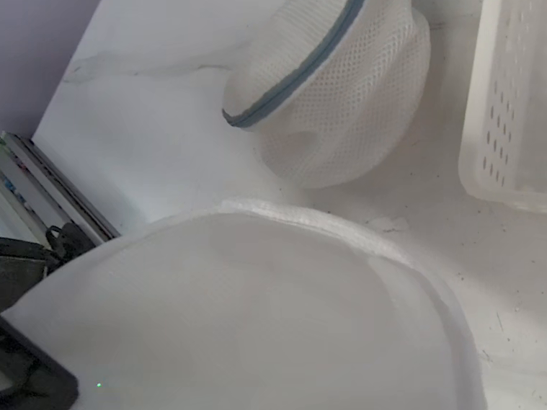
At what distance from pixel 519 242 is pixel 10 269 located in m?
0.399

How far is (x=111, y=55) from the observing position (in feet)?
2.110

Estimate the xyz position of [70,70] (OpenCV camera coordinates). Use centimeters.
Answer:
(-24.9, -16.0, 68.7)

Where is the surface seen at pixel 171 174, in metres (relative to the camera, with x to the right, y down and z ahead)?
(-0.100, -0.030, 0.540)

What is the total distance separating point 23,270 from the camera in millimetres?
444

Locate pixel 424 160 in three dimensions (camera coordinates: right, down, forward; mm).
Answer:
(121, -33, 368)

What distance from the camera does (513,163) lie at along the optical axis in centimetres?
31.4

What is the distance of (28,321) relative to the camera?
19.4cm

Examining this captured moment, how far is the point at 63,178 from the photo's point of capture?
2.206 ft

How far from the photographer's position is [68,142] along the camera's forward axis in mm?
660

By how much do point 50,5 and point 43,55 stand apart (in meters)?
0.063

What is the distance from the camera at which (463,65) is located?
36.1 cm

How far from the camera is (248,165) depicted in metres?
0.479

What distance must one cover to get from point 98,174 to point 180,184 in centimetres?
13.5

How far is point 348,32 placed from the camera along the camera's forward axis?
0.318 m
